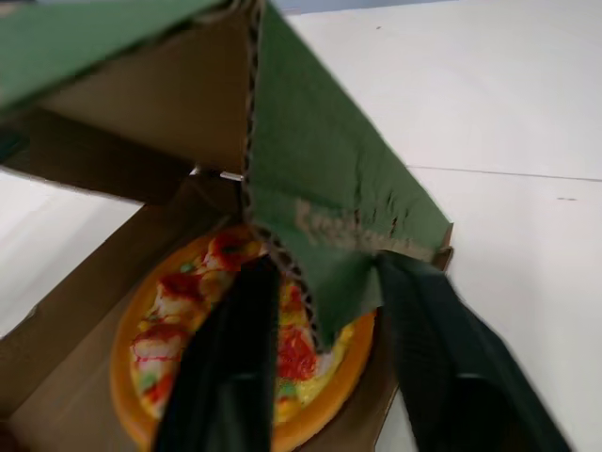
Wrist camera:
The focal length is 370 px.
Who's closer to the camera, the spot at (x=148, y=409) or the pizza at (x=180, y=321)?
the spot at (x=148, y=409)

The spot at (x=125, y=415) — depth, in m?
~0.212 m

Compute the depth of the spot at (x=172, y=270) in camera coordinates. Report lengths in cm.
~28.1 cm

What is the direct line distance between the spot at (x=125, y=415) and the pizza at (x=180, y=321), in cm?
~6.2 cm

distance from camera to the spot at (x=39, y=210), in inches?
~17.3 in

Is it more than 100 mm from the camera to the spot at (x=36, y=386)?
yep

